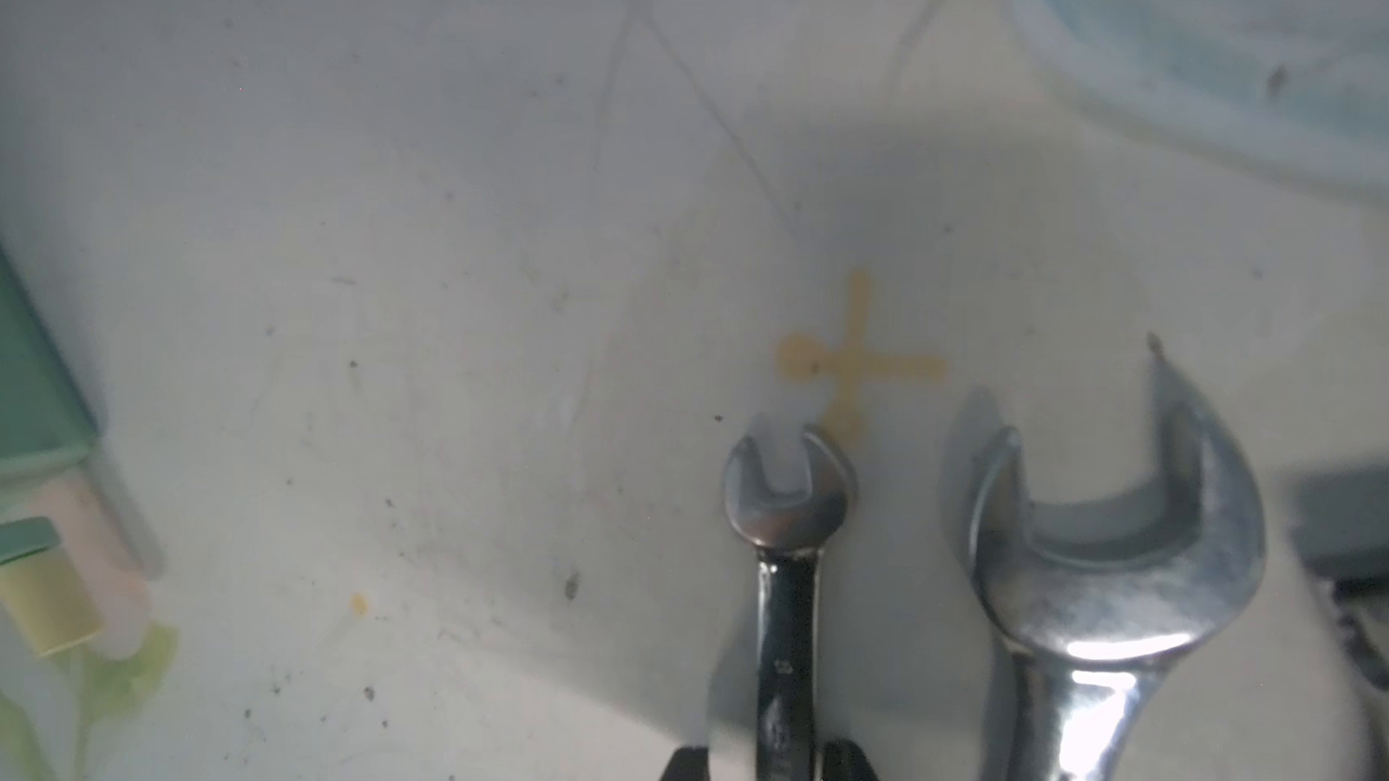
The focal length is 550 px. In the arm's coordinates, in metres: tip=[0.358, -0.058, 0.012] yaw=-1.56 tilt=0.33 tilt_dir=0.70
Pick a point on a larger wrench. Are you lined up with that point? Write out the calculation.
Larger wrench: pixel (1093, 597)
Spot straight below the gripper: (767, 749)
Error right in the image ~ 0.048 m
Error up in the image ~ 0.031 m
Image right, in the arm's axes = (cos(yaw), sin(yaw)) = (cos(-1.56), sin(-1.56)) = (0.011, -1.000)
Image up, in the arm's axes = (-sin(yaw), cos(yaw)) = (1.000, 0.011)
Move = error right * image right + error up * image up = 0.048 * (0.011, -1.000) + 0.031 * (1.000, 0.011) = (0.032, -0.048) m
Target = tip + move = (0.358, -0.058) + (0.032, -0.048) = (0.390, -0.106) m
Length of the move = sqrt(0.032**2 + (-0.048)**2) = 0.058 m
Lined up (within 0.02 m)? 0.058 >= 0.02, so no
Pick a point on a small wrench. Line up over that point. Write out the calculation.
Small wrench: pixel (788, 597)
Spot straight below the gripper: (767, 749)
Error right in the image ~ 0.003 m
Error up in the image ~ 0.027 m
Image right, in the arm's axes = (cos(yaw), sin(yaw)) = (cos(-1.56), sin(-1.56)) = (0.011, -1.000)
Image up, in the arm's axes = (-sin(yaw), cos(yaw)) = (1.000, 0.011)
Move = error right * image right + error up * image up = 0.003 * (0.011, -1.000) + 0.027 * (1.000, 0.011) = (0.027, -0.003) m
Target = tip + move = (0.358, -0.058) + (0.027, -0.003) = (0.385, -0.061) m
Length of the move = sqrt(0.027**2 + (-0.003)**2) = 0.027 m
Already lined up (within 0.02 m)? 0.027 >= 0.02, so no
